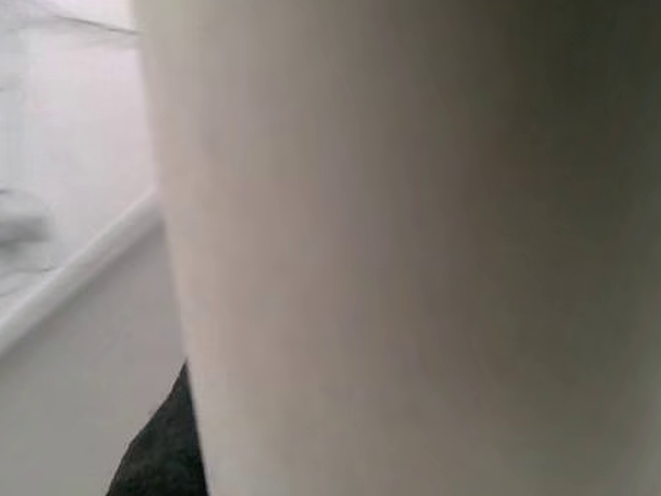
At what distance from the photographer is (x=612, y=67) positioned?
1.66 inches

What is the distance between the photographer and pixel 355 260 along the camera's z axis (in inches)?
1.87

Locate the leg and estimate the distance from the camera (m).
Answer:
[435,258], 0.046 m

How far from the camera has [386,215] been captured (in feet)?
0.151

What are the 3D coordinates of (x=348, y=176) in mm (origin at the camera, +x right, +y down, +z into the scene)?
(1, -6, 46)

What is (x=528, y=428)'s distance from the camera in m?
0.051

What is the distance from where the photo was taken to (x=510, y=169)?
0.044 meters

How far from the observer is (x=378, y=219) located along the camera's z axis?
0.152 feet

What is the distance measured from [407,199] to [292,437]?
2.5 cm

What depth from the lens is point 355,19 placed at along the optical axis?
0.043m

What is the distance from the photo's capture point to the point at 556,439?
5.1 centimetres

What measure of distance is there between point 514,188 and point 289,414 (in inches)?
1.11

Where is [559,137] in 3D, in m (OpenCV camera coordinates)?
(0.017, -0.008, 0.043)
